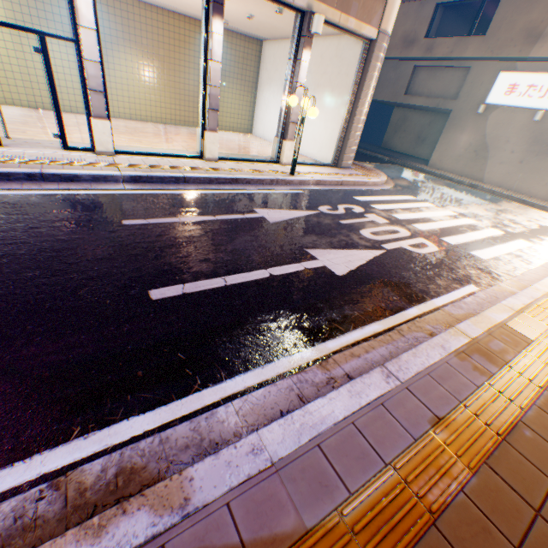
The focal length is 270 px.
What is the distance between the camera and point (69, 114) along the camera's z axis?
1173 cm

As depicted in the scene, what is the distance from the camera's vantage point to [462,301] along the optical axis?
4.29 metres

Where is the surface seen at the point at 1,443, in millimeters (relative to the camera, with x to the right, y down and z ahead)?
(-1755, 1089, 1764)

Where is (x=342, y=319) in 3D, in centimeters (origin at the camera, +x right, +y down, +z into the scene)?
(86, 57, 342)

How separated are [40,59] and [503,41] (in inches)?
845

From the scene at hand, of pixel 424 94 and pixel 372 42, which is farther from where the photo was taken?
pixel 424 94

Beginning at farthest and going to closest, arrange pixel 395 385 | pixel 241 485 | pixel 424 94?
pixel 424 94 → pixel 395 385 → pixel 241 485

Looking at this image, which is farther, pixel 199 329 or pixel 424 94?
pixel 424 94

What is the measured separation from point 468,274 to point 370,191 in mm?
5583

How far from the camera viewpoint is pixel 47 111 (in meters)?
11.3

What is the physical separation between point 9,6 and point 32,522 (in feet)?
51.0

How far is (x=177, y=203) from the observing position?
18.9 ft

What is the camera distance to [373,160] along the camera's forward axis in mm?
18000

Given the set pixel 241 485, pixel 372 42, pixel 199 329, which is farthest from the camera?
pixel 372 42

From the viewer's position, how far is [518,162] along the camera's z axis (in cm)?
1441

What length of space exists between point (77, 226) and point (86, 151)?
13.7 ft

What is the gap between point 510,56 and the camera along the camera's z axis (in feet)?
46.0

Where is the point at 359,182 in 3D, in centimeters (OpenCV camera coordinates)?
(317, -339, 1020)

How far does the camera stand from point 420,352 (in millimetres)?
2848

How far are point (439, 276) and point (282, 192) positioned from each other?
4.66m

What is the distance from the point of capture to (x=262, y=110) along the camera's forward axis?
50.5 feet

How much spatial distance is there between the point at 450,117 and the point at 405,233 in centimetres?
1516
